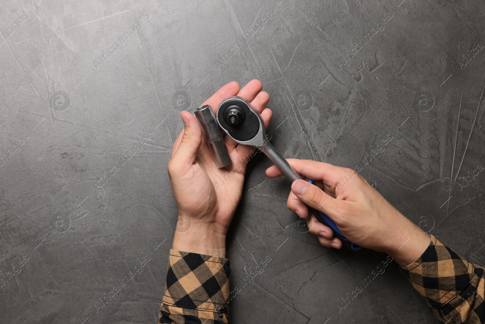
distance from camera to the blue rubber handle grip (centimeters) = 46
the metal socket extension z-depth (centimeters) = 46
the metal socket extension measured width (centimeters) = 2
